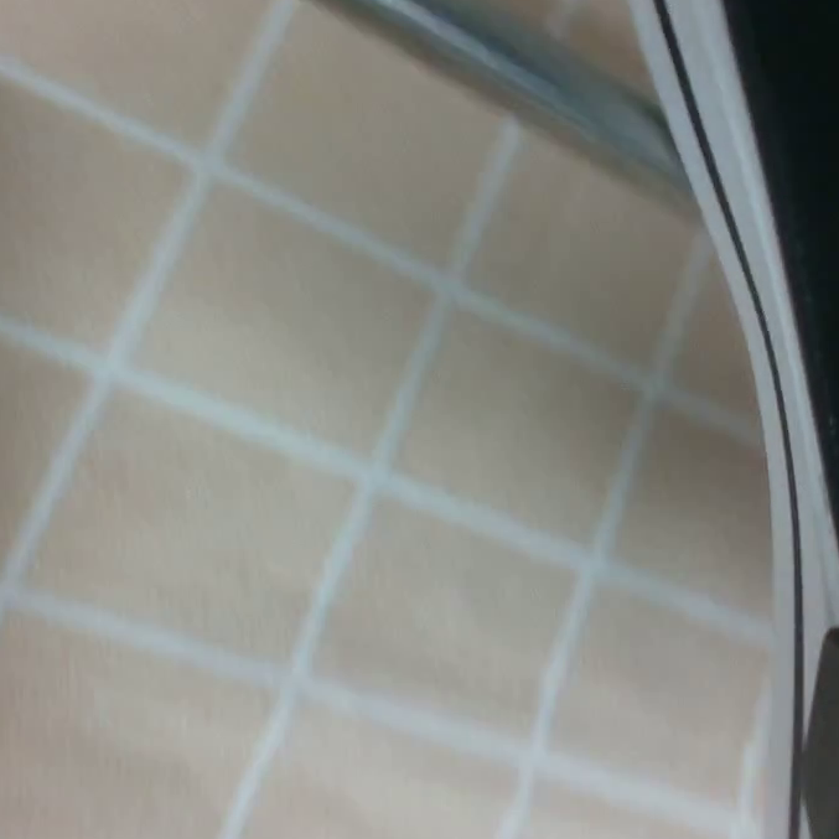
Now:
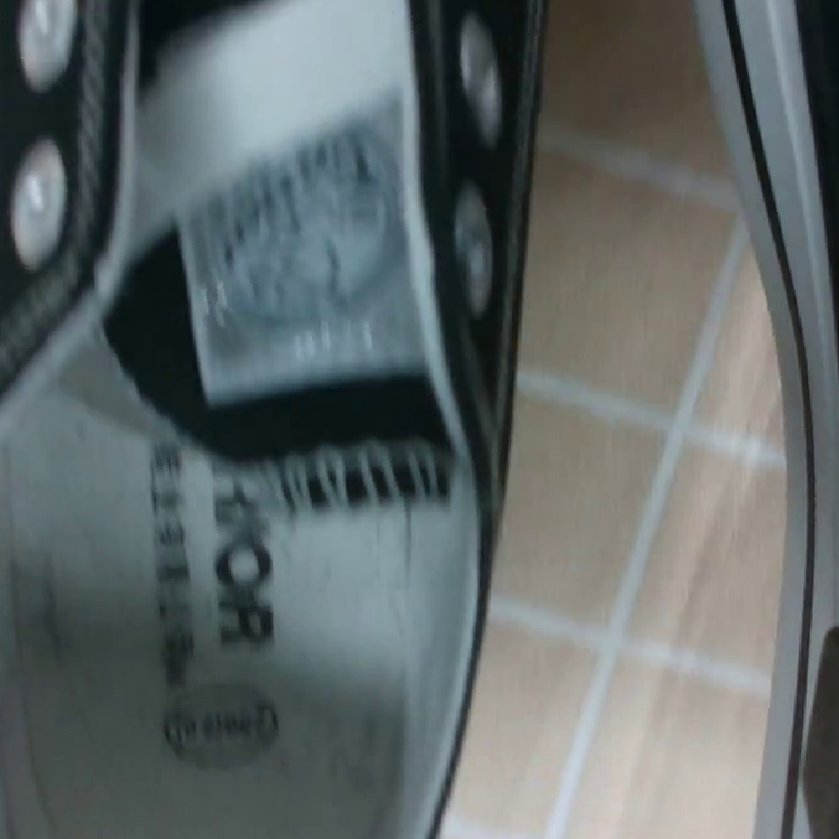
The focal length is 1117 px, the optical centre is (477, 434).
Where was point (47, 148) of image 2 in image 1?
out of view
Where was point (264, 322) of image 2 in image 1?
out of view
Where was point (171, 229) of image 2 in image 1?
out of view
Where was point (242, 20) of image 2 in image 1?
out of view
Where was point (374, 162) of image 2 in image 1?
out of view
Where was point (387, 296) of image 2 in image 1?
out of view
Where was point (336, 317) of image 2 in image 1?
out of view
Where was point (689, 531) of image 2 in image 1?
out of view
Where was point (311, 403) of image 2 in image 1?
out of view
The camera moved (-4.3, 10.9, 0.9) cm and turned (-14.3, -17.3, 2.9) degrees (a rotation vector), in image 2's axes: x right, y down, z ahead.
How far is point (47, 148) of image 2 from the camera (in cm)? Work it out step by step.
In image 1: out of view, so can't triangulate
Estimated depth ~ 10.6 cm
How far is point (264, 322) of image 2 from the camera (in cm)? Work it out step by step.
In image 1: out of view, so can't triangulate
Estimated depth ~ 10.9 cm
